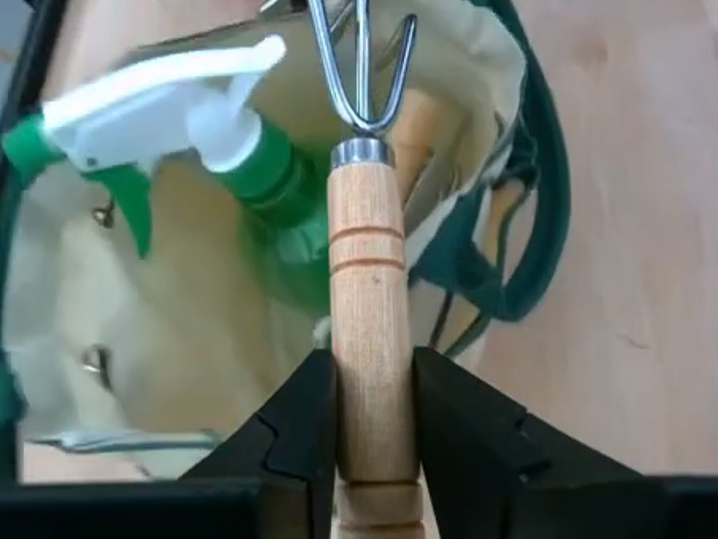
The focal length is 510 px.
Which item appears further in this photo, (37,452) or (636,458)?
(37,452)

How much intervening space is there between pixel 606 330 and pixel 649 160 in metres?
0.089

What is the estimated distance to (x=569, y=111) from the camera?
0.285 m

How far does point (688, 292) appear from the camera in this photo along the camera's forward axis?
23.7cm

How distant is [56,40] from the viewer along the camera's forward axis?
18.13 inches

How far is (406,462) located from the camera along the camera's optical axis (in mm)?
92

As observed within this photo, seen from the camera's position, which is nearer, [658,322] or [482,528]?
[482,528]

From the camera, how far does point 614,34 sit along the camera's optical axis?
0.960 feet

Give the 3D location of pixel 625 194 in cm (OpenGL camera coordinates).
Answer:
(12.9, 3.7, -26.0)

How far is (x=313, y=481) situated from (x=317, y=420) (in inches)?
0.50

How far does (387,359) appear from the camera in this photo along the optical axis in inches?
3.84

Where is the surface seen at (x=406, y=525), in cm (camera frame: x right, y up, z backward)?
(0.8, -4.4, -8.9)

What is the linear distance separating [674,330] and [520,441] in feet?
0.669

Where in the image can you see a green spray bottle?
[224, 146]

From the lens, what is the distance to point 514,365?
24.9cm

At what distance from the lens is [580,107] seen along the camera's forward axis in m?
0.284

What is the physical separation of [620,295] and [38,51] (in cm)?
50.5
